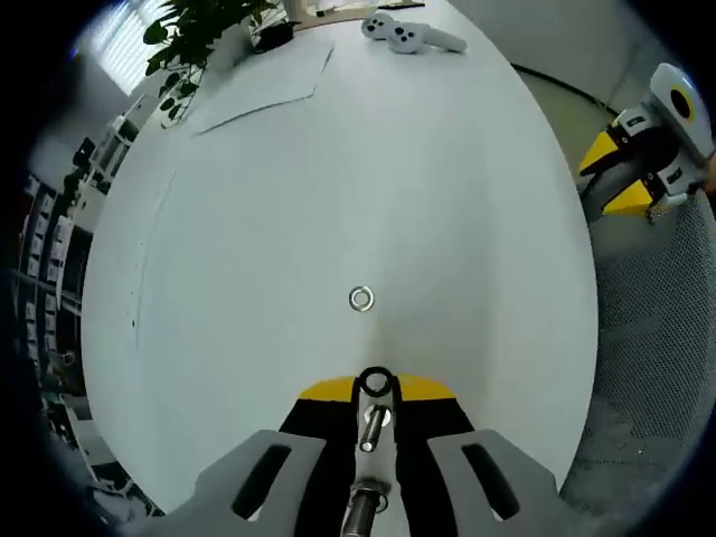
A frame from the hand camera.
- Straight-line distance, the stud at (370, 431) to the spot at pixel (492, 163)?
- ~25.0cm.
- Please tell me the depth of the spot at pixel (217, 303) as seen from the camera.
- ~20.5cm.
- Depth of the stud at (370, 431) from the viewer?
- ~12.1cm.
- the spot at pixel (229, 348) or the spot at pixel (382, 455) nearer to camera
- The spot at pixel (382, 455).
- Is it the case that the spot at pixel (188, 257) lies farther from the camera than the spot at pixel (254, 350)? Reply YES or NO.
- YES.
